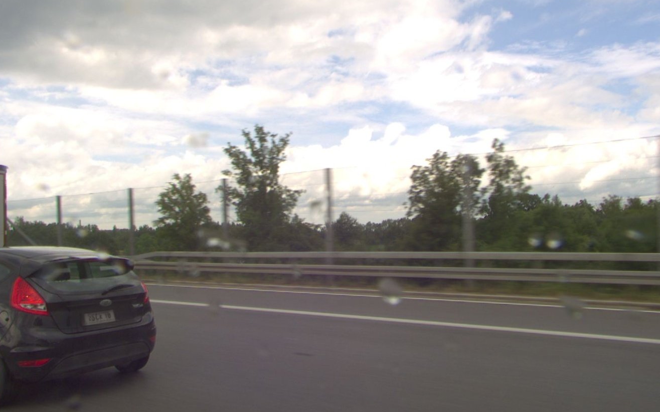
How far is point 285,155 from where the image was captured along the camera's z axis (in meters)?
41.7

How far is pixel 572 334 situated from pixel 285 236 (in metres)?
37.6

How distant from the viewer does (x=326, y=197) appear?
58.4ft

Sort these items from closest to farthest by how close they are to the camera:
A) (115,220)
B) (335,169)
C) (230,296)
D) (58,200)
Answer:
(230,296), (335,169), (115,220), (58,200)

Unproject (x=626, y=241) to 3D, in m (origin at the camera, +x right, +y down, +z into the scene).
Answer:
(13.93, 1.62, 23.52)

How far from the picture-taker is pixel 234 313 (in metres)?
10.5

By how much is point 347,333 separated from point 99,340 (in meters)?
4.99

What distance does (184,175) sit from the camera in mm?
43811

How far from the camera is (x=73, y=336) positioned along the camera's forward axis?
3706 millimetres

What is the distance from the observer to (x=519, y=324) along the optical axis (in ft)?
29.1

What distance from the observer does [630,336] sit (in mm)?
7773

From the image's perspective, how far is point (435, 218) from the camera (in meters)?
30.1

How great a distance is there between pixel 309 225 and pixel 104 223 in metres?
23.6

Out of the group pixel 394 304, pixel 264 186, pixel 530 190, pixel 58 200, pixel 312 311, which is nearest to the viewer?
pixel 312 311

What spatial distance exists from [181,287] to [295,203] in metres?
22.8

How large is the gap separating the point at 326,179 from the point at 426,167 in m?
32.5

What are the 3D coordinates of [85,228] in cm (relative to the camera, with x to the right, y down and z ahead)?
(-1259, 114, 2510)

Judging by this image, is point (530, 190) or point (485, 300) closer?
point (485, 300)

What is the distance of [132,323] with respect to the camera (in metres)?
3.83

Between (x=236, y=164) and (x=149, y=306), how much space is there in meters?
36.5

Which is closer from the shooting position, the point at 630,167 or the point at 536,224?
the point at 630,167

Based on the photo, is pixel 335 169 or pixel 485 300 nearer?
pixel 485 300

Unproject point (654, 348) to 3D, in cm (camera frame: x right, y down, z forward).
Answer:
(460, 194, 700)
